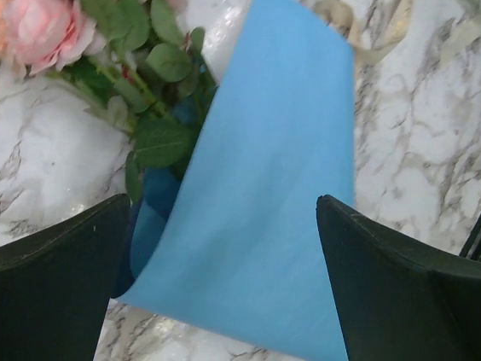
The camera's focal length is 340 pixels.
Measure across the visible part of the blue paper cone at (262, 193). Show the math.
Physical size ≈ 26.5 cm
Edge pixels: (230, 336), (306, 8)
Size in pixels = √((306 - 230)² + (336 - 8)²) = 337 px
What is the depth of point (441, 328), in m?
0.062
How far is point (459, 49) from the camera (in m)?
0.452
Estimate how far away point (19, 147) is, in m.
0.290
